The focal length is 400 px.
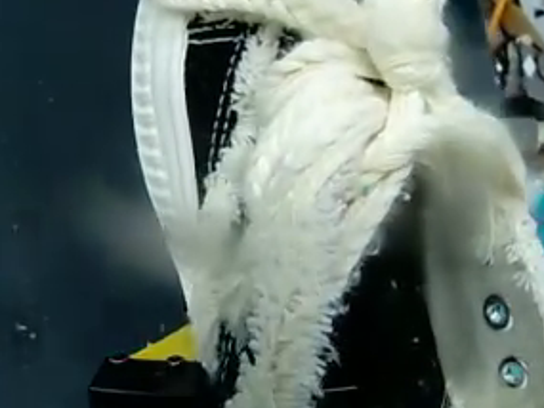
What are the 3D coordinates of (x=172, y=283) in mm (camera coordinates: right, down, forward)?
(-74, 60, 294)

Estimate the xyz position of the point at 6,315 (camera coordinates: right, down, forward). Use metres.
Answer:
(-0.187, 0.084, 0.236)

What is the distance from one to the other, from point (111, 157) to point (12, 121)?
0.077 meters

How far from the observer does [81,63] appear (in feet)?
0.814

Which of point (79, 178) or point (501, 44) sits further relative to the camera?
point (501, 44)

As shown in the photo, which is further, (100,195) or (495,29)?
(495,29)

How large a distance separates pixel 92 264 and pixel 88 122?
0.100 m

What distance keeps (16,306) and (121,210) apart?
107 mm

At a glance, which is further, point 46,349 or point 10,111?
point 46,349

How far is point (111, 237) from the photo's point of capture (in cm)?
27.0

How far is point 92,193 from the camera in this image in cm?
26.1

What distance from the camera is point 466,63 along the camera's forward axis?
0.445 m

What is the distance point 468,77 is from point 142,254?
0.427 meters

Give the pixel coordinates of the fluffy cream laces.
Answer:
(273,237)

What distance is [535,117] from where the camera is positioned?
1505mm

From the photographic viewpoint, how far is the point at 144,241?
0.923 ft

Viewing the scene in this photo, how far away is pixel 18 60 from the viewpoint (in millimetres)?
226

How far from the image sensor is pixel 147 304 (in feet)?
0.939
